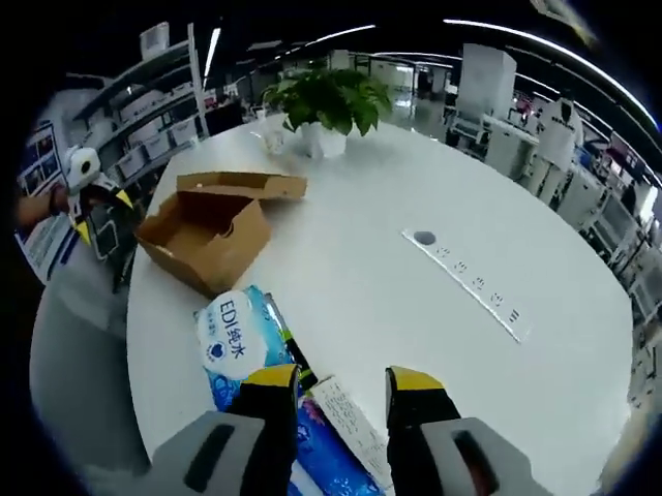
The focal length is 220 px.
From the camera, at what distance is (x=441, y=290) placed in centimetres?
30.3

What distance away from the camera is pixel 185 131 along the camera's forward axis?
56.61 inches

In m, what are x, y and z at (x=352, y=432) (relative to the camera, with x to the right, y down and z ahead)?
(0.008, 0.136, 0.142)

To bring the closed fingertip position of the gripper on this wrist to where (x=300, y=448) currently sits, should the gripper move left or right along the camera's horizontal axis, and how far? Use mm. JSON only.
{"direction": "left", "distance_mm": 46}

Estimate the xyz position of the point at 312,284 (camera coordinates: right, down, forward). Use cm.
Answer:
(-4.3, 2.6, 31.8)

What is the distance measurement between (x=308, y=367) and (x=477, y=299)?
26.2cm

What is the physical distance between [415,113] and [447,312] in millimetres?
5622

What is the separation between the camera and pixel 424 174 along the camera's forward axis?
0.552m

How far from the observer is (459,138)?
253.9 cm

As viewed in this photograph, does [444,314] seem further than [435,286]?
No

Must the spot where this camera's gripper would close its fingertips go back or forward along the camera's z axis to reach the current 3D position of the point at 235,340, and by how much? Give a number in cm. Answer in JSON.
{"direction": "forward", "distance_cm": 6.5}

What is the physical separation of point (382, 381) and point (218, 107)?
288.0 cm

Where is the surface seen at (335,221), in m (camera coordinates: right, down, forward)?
(-0.013, -0.087, 0.413)

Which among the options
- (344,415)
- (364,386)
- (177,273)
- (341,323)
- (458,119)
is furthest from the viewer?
(458,119)

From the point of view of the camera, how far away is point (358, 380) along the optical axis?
22.7cm

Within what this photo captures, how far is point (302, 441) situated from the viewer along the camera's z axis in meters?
0.138

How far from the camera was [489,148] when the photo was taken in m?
2.082

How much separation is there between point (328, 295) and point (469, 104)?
3.314m

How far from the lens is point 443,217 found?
1.374 ft

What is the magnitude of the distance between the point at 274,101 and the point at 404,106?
210.95 inches

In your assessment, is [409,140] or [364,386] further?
[409,140]

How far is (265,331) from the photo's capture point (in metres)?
0.216

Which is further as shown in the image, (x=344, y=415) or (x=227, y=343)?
(x=227, y=343)

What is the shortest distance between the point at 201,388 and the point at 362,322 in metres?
0.238

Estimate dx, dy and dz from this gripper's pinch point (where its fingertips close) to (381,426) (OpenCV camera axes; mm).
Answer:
(31, 118, 62)

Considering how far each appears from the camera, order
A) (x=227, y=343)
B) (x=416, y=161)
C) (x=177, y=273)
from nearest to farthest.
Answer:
(x=227, y=343), (x=177, y=273), (x=416, y=161)

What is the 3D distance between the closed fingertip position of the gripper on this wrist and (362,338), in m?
0.140
